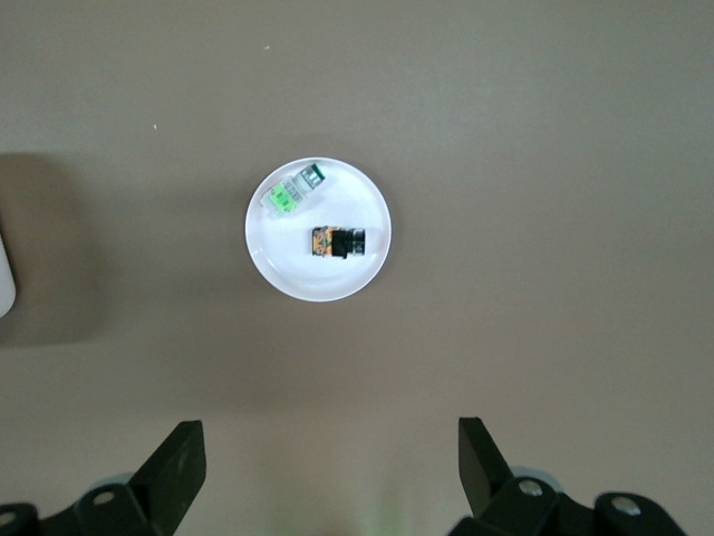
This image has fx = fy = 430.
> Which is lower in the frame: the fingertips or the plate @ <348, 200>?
the fingertips
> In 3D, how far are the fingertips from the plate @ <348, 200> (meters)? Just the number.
0.415
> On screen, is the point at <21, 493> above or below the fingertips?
below
